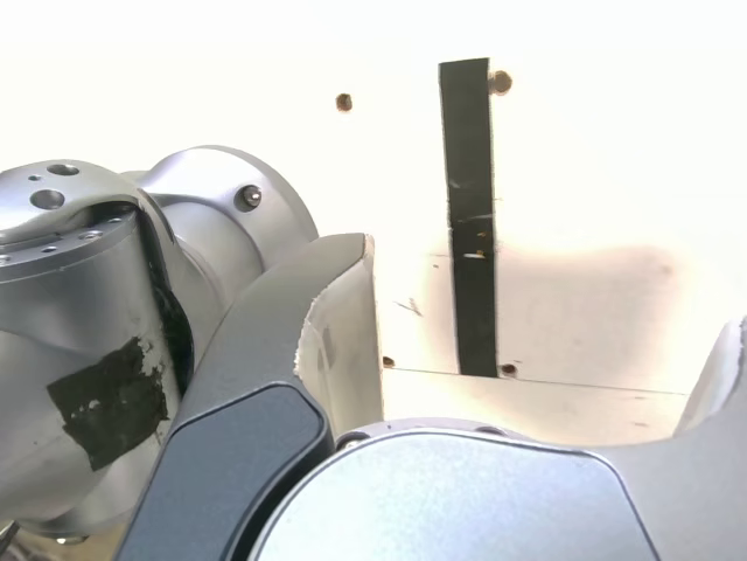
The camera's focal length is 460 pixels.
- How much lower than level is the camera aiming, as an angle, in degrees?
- 58 deg
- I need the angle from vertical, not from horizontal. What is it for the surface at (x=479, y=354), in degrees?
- 90 deg
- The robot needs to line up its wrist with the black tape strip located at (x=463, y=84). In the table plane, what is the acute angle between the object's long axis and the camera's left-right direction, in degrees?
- 82 deg
